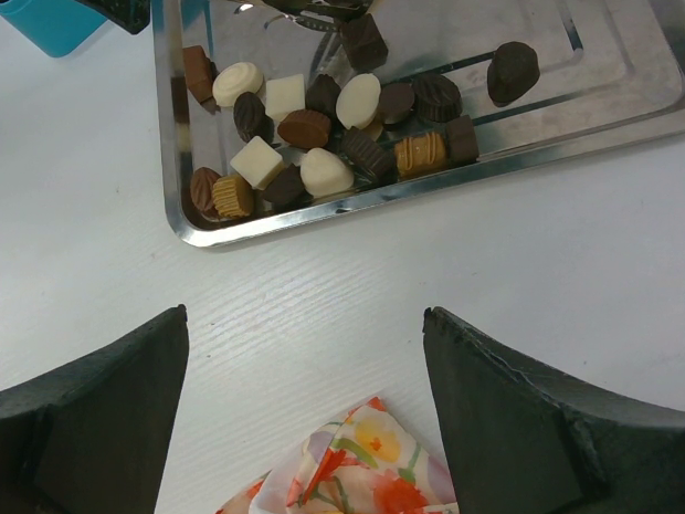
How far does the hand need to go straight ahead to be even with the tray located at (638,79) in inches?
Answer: 7.1
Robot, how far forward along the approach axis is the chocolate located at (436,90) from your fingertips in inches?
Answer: 7.5
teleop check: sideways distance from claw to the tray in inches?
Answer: 7.7 right
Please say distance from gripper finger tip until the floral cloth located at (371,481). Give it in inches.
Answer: 5.8
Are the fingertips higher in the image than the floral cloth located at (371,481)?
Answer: yes
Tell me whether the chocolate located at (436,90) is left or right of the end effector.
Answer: right
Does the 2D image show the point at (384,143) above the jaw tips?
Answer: yes
